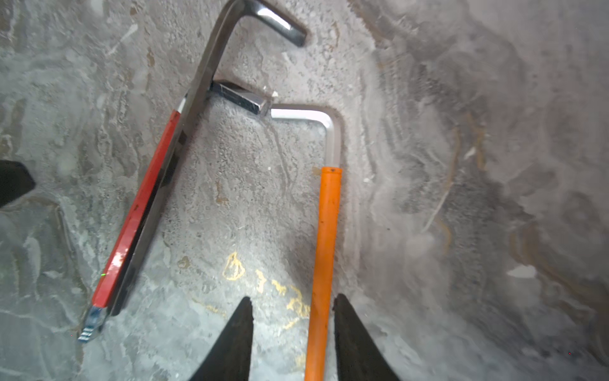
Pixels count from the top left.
the red-sleeved hex key at (138, 217) left-right relation to gripper: left
end effector centering move for the orange-sleeved hex key at (326, 231): 21 mm right, 15 mm up
TCP to the red-sleeved hex key at (138, 217) along tool axis: 49 mm
the red-sleeved hex key at (138, 217) vertical alignment error from the gripper's centerline, hand camera: 12 mm up
